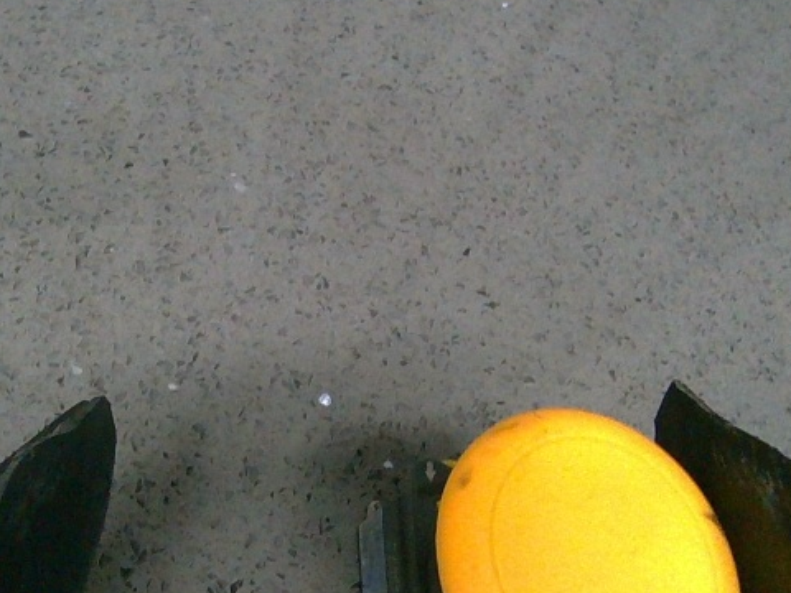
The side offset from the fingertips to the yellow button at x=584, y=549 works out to 2.2 centimetres to the right.
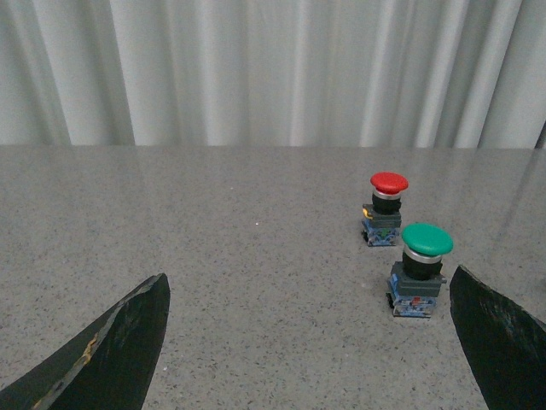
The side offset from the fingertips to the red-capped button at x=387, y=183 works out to 10.8 centimetres to the right.
